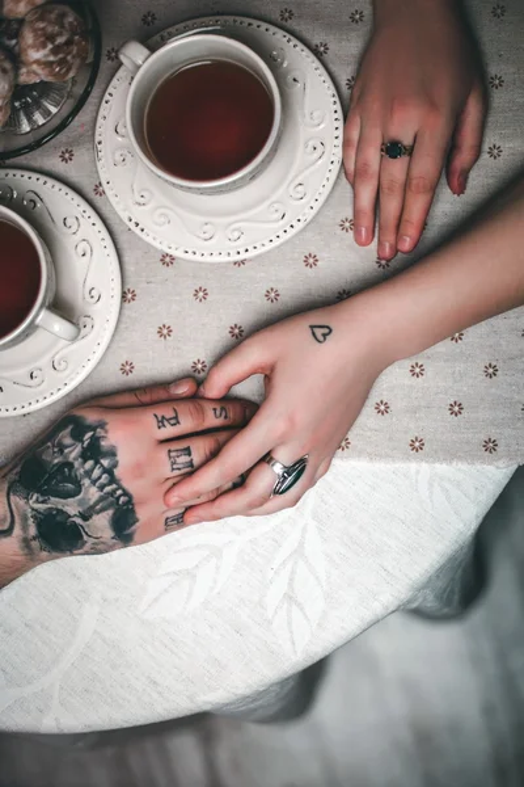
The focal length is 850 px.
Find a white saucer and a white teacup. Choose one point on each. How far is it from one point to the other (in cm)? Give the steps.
White saucer: at (261, 196), depth: about 53.3 cm
White teacup: at (174, 63), depth: about 52.5 cm
Offset in the image plane: about 9.5 cm
Depth offset = 53.3 - 52.5 = 0.8 cm
Straight-line distance = sqrt(offset in the image plane^2 + depth offset^2) = sqrt(9.5^2 + 0.8^2) = 9.5 cm
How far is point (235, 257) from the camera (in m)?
0.541
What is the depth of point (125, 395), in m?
0.554
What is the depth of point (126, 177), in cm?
54.9
